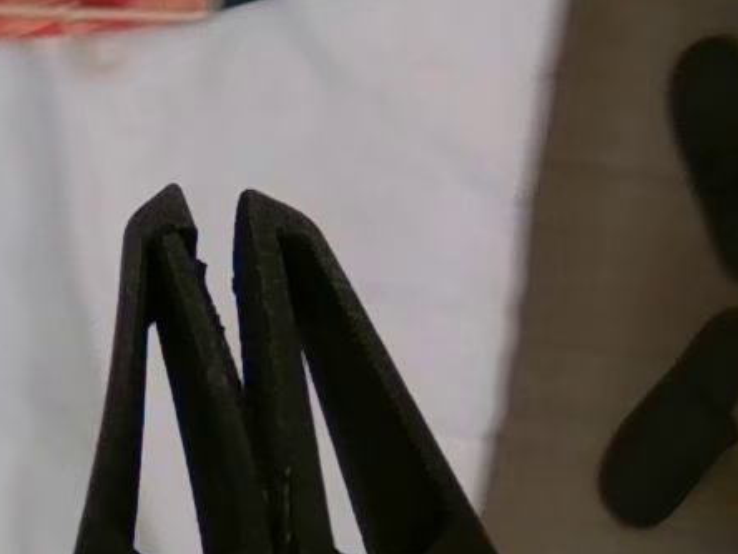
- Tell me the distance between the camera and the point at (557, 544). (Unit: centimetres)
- 124 centimeters
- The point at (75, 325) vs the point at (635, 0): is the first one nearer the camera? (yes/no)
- Yes
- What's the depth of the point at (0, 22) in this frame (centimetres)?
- 44 centimeters
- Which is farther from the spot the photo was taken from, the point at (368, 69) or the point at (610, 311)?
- The point at (610, 311)
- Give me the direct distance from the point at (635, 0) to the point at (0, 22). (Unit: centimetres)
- 87 centimeters
